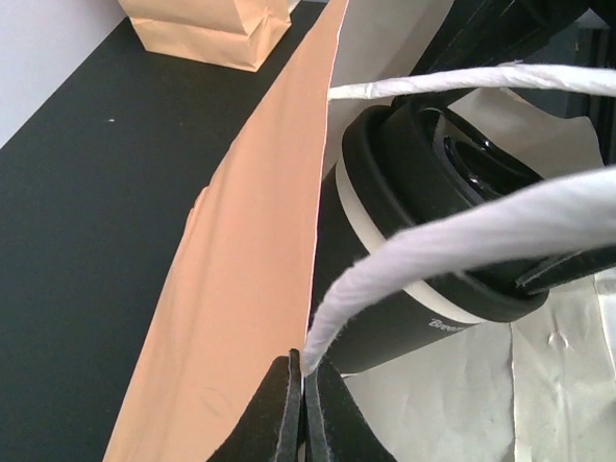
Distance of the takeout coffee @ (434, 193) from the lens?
11.5cm
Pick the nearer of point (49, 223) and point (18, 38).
point (49, 223)
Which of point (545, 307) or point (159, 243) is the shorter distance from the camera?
point (545, 307)
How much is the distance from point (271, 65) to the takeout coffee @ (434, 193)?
52.3cm
